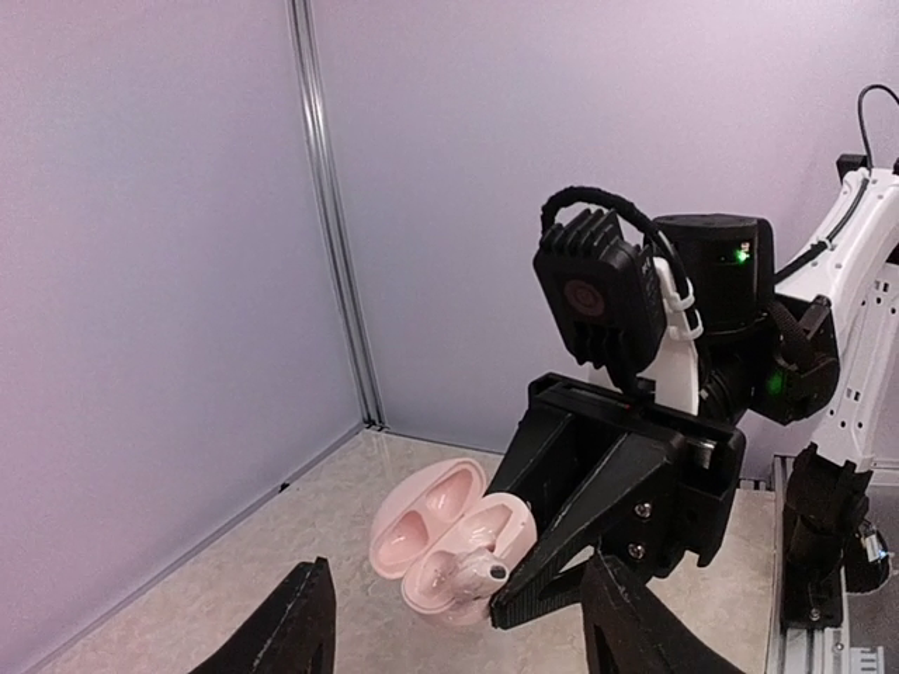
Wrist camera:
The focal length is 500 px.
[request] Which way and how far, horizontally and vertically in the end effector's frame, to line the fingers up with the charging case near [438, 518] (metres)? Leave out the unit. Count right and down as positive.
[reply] [-0.005, 0.029]
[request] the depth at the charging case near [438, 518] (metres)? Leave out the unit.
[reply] 0.148
